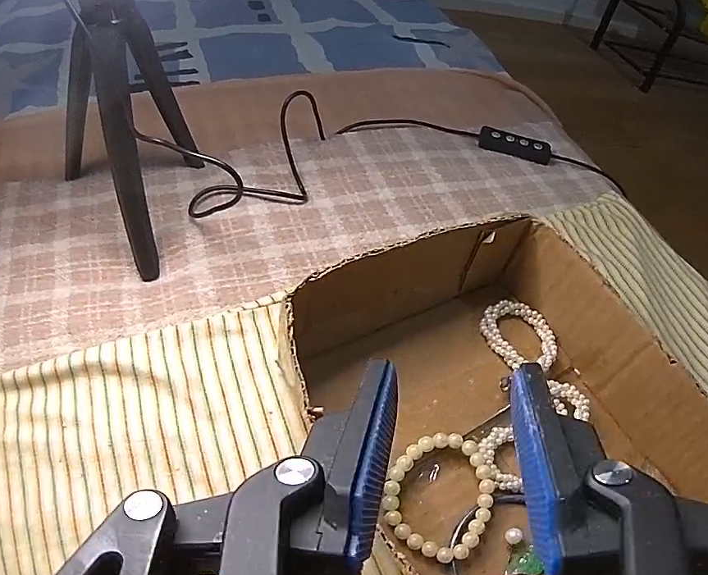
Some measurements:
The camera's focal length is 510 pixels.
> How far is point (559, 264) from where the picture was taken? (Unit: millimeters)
281 millimeters
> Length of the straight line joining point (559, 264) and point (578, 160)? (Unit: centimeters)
21.6 centimeters
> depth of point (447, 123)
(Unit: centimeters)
45.9 centimeters
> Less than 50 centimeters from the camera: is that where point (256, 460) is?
yes
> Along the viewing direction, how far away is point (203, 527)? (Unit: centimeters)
7.6 centimeters
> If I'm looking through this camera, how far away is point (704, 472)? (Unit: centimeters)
22.1 centimeters
